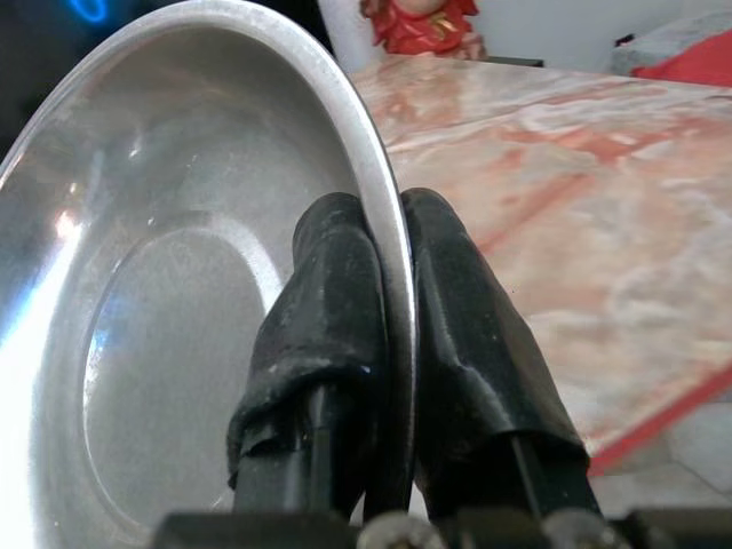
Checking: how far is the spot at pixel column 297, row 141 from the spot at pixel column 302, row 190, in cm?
1.3 centimetres.

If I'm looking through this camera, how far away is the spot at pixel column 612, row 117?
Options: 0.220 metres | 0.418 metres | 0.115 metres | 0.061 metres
0.418 metres

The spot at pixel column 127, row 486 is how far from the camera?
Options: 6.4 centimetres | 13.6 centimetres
13.6 centimetres

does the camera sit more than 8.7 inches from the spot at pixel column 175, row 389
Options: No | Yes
No

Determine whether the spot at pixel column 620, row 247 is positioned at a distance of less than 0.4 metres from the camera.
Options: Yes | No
Yes

